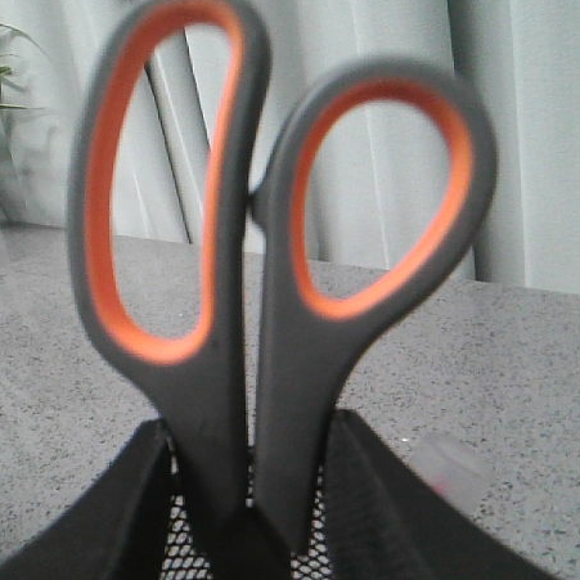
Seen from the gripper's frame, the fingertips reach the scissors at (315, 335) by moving 10 mm right, 29 mm up and 8 mm back.
